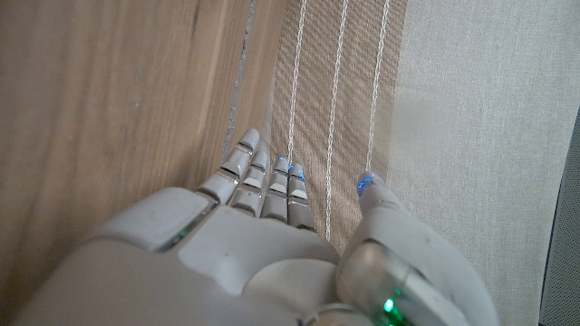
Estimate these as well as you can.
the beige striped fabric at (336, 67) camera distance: 53.1 cm
